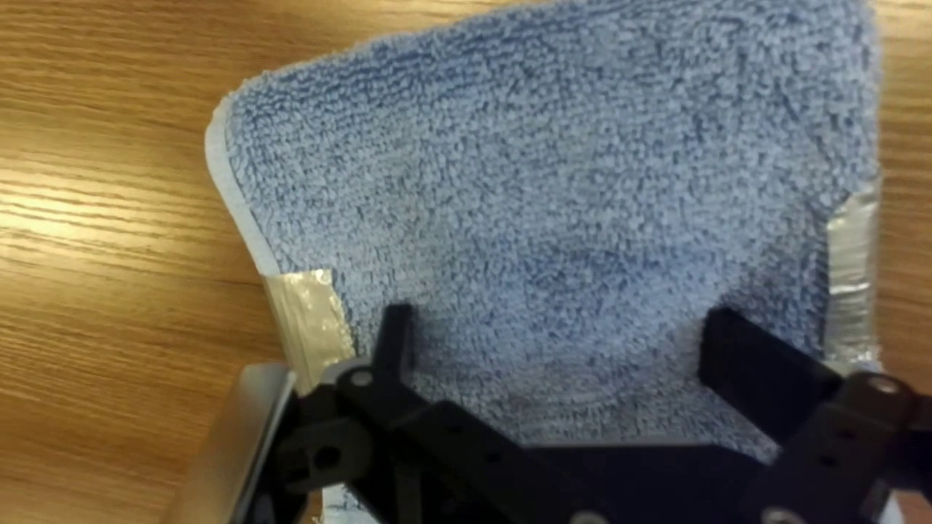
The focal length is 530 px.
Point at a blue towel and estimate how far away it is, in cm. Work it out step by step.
Location: (564, 169)
Edges: (240, 228), (825, 228)
Apparent span = 825 − 240 = 585 px
True span ≈ 16.4 cm
Distance from the camera = focal length × true span / apparent span = 530 × 16.4 / 585 = 14.9 cm
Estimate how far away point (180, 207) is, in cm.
19.5
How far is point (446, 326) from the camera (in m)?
0.16
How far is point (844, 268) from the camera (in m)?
0.14
